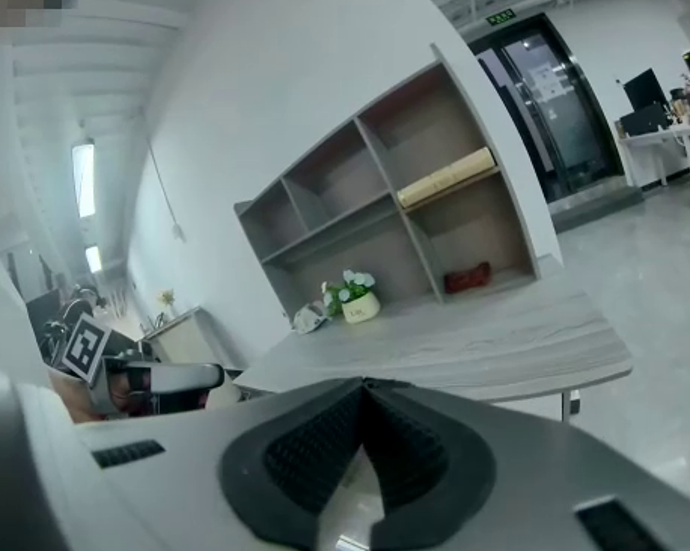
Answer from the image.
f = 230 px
depth of pixel column 267, row 366 relative to pixel column 342, row 369, how much more
[cm] Reply in plain English.
Behind pixel column 342, row 369, at a greater camera distance, sits pixel column 267, row 366, by 23.5 cm.
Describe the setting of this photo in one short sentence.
It is an indoor office-like room with desks, white walls and a shiny floor.
I need to know: is pixel column 220, row 301 over 360 cm from the camera?
no
The spot at pixel column 446, row 176 and pixel column 285, row 333: which one is nearer to the camera? Reply in plain English.
In this photo, of the spot at pixel column 446, row 176 and pixel column 285, row 333, the one closer to the camera is the spot at pixel column 446, row 176.
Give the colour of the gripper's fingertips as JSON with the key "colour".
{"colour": "black"}
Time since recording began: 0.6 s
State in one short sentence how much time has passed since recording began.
0.6 seconds have passed since recording began.
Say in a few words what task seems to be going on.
Unclear; gripper facing a desk, holding nothing
